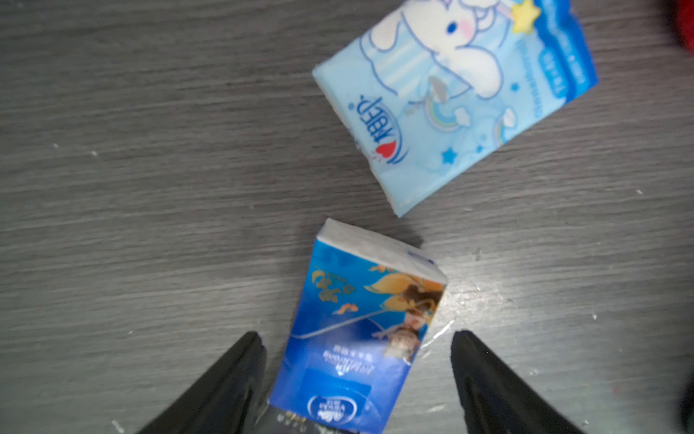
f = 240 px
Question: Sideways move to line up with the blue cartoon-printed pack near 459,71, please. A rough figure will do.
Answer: Right 3 centimeters.

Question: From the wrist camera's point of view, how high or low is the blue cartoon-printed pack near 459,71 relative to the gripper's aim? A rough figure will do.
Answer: Up 9 centimeters.

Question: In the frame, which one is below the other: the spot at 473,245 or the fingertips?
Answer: The fingertips.

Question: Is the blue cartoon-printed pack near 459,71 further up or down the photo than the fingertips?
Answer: Up.

